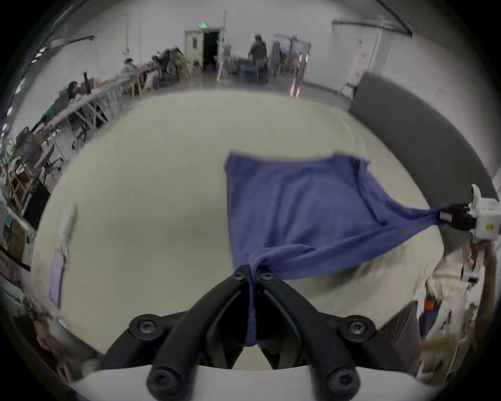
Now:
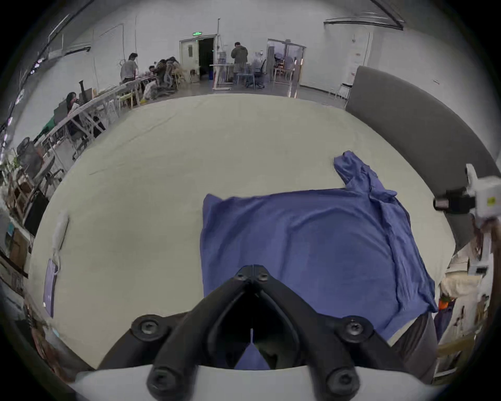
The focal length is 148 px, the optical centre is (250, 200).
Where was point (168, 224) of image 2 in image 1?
[178, 217]
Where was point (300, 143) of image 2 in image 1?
[302, 145]
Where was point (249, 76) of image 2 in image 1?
[253, 70]
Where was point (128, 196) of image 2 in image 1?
[137, 189]
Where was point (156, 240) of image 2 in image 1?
[166, 232]
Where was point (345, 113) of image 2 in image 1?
[347, 115]
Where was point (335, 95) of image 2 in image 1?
[338, 93]
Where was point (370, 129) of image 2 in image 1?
[370, 132]
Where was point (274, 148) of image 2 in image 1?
[276, 148]
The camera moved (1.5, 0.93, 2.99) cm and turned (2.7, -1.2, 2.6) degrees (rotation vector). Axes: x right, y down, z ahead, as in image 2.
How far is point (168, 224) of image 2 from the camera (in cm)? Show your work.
In image 1: (178, 217)
Lens distortion: too large to triangulate
Depth: about 25.2 cm
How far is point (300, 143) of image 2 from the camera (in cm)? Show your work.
In image 1: (302, 145)
Lens distortion: too large to triangulate
Depth: about 47.0 cm
